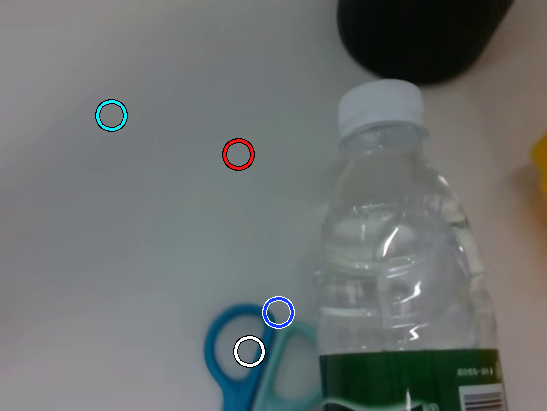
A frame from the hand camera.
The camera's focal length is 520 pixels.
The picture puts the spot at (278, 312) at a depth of 8.8 in.
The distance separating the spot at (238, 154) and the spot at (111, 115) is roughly 2.6 in.
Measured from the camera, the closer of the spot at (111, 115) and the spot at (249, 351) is the spot at (249, 351).
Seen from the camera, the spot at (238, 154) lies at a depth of 9.8 in.
